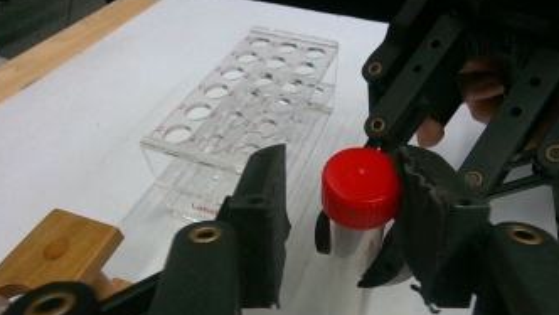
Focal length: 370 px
Question: Estimate the red cap's real width, not how big it looks in the image. A rough figure will do.
Answer: 19 mm.

